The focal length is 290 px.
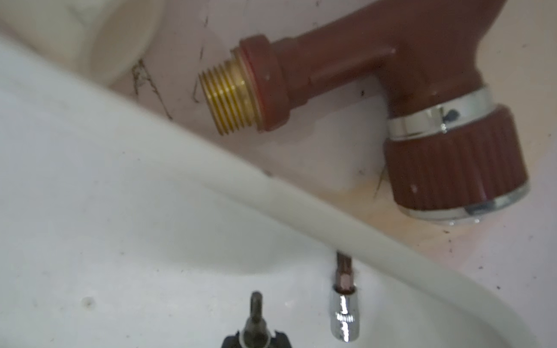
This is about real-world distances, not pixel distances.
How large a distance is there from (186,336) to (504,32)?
171 mm

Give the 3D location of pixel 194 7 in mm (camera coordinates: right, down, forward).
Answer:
(-28, -51, 96)

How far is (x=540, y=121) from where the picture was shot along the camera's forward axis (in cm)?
13.3

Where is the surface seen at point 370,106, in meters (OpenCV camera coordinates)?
(0.034, -0.023, 0.114)

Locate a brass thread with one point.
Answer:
(231, 98)

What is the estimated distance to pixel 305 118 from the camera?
0.110 m

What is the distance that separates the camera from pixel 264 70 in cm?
8.1

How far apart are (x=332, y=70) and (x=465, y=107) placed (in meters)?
0.039

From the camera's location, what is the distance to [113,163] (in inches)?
3.85

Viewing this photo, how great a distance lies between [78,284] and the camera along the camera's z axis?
0.104m

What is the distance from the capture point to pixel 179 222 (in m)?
0.107

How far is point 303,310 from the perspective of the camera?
0.412 ft

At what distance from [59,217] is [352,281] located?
0.376ft

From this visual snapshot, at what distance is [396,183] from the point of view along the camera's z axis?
0.103 m

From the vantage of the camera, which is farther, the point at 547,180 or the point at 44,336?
the point at 547,180

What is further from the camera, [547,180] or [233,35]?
[547,180]

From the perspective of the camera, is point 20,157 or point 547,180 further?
point 547,180

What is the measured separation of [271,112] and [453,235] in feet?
0.342
